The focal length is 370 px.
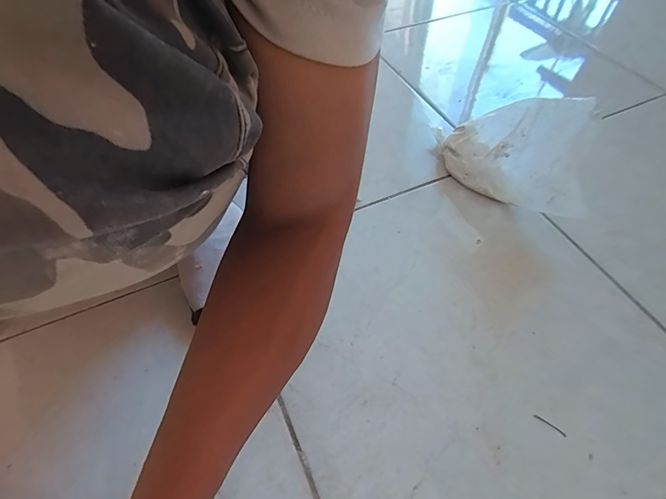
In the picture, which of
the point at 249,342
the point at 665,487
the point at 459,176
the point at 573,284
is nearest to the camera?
the point at 249,342

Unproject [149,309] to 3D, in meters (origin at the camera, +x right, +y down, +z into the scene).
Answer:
(-0.205, 0.068, 0.414)

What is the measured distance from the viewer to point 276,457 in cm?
33.2

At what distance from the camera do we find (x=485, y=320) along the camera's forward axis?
0.40 metres

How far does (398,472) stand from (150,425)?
23.1cm

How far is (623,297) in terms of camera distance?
41.8 centimetres

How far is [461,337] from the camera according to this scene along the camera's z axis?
39.4cm

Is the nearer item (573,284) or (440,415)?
(440,415)

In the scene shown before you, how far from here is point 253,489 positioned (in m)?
0.32

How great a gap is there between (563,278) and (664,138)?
36.3cm

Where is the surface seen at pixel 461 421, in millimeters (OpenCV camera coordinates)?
(122, 162, 349)

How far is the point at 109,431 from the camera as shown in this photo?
344 millimetres

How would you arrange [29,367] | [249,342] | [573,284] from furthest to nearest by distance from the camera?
[573,284] → [29,367] → [249,342]

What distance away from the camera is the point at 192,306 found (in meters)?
0.40

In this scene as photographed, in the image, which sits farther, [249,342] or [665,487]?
[665,487]

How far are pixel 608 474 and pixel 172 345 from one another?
42.5 cm

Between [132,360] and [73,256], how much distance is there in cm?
33.8

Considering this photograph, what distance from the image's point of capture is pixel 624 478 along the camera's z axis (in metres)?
0.32

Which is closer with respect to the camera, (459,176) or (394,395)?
(394,395)

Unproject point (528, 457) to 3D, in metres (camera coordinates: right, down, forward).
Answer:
(0.174, 0.186, 0.331)

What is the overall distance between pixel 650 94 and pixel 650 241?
39.1 centimetres

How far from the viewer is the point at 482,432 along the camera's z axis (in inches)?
13.53

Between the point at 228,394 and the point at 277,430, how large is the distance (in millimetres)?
136
